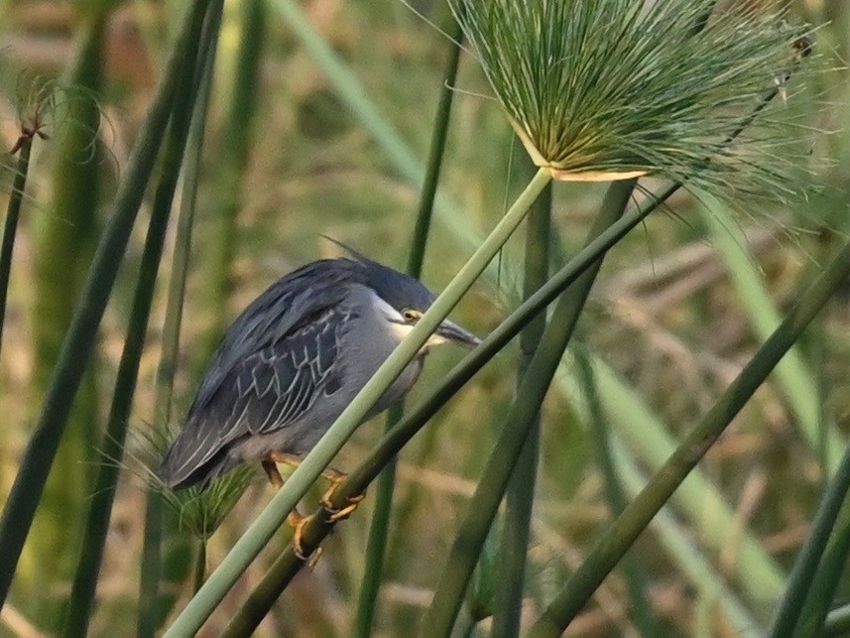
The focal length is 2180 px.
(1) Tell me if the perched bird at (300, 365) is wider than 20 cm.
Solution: No.
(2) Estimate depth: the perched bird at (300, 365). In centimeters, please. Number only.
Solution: 174.5
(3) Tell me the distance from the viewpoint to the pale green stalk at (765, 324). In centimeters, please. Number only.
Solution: 167.6
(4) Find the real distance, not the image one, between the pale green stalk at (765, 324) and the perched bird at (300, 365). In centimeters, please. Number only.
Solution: 37.0
